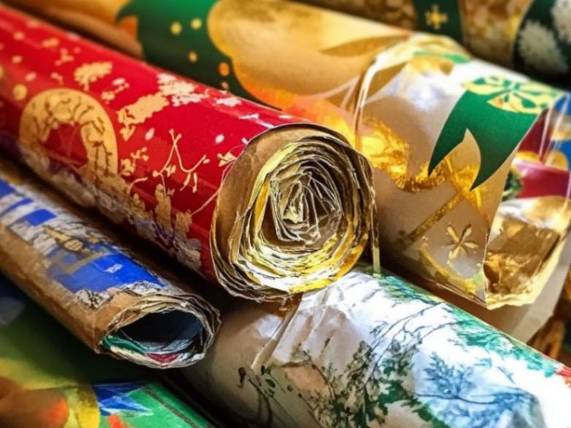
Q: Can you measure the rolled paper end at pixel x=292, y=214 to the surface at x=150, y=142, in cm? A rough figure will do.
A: 5
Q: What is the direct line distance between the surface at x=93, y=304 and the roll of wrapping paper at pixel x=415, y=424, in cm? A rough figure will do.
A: 10
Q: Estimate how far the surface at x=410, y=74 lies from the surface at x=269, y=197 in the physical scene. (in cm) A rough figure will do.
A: 7
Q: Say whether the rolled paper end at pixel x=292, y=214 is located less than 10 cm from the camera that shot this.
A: no
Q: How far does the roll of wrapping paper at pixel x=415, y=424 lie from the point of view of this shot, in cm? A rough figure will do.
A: 32
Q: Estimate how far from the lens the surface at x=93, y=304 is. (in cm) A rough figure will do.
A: 34
